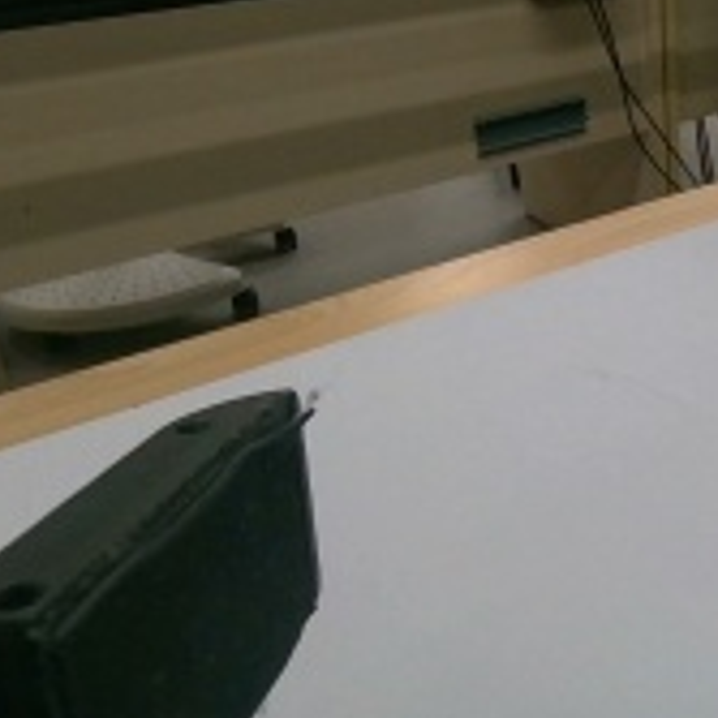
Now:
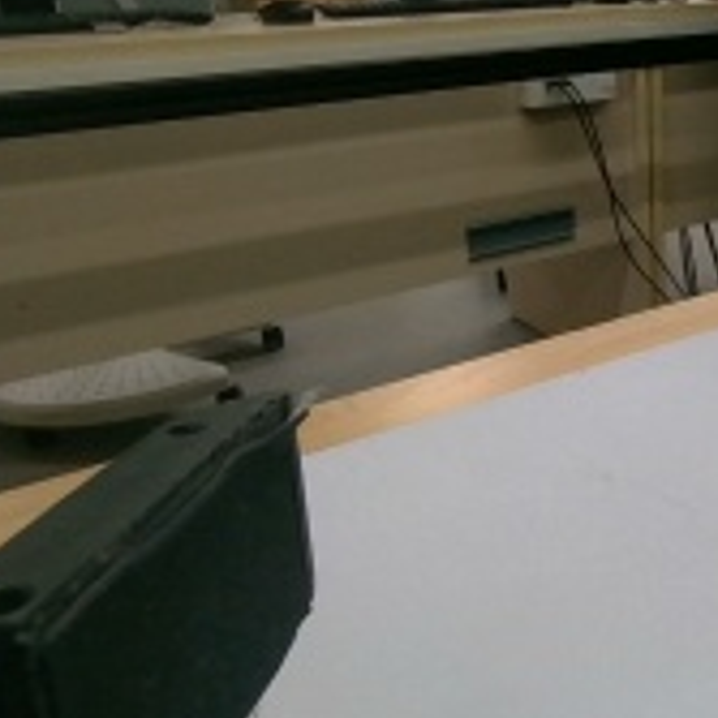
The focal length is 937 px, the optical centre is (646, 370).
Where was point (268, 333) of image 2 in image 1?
[281, 234]
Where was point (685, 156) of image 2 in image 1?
[700, 42]
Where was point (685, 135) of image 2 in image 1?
[700, 19]
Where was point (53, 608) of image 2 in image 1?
on the gripper
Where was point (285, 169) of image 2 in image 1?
[285, 63]
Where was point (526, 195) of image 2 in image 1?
[536, 86]
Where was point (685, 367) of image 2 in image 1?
[690, 259]
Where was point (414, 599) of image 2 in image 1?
[403, 503]
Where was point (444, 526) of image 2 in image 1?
[436, 427]
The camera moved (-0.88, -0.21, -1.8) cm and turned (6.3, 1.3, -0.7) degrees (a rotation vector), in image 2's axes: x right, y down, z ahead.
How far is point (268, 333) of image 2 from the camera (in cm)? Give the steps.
In image 1: (281, 234)
Lens distortion: small
Corrected for the turn = (281, 234) rotated by (-6.3, -1.3, 0.7) degrees = (261, 333)
Disparity in x = 261 - 268 = -7 px, too small to triangulate
Depth by eye: about 205.0 cm
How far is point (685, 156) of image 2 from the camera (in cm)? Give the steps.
In image 1: (700, 42)
Lens distortion: small
Corrected for the turn = (700, 42) rotated by (-6.3, -1.3, 0.7) degrees = (681, 155)
Disparity in x = 681 - 685 = -4 px, too small to triangulate
Depth by eye: about 172.4 cm
